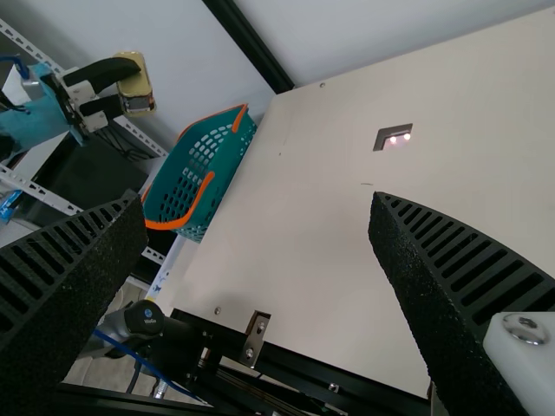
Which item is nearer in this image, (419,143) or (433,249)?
(433,249)

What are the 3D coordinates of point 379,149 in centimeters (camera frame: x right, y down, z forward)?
(17.5, -10.1, 59.0)

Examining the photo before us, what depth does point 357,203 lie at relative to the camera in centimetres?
55.5

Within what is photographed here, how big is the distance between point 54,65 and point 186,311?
0.978 meters

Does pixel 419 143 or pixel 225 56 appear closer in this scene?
pixel 419 143

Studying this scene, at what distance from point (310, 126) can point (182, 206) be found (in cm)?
46.4

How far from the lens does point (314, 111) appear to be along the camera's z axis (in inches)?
30.56

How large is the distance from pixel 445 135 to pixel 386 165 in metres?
0.098

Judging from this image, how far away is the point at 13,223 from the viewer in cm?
116.3

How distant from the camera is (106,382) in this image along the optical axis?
6.665 feet

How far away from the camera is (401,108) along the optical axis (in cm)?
60.9

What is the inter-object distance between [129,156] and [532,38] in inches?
53.50

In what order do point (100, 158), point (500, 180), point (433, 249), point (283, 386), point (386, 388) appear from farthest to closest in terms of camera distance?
1. point (100, 158)
2. point (283, 386)
3. point (500, 180)
4. point (386, 388)
5. point (433, 249)

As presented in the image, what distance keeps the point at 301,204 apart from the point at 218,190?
257 millimetres

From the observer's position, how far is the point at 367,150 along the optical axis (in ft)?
1.992

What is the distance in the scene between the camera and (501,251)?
0.253ft

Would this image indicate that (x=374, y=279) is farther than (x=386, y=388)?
Yes

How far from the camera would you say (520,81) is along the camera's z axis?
0.490 meters

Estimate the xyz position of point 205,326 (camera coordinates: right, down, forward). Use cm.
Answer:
(-13.2, 21.5, 61.4)

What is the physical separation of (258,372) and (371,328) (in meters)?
0.197

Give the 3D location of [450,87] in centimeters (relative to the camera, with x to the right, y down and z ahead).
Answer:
(28.8, -20.0, 56.5)

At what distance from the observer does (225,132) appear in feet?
3.428

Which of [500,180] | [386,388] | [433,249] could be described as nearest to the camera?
[433,249]
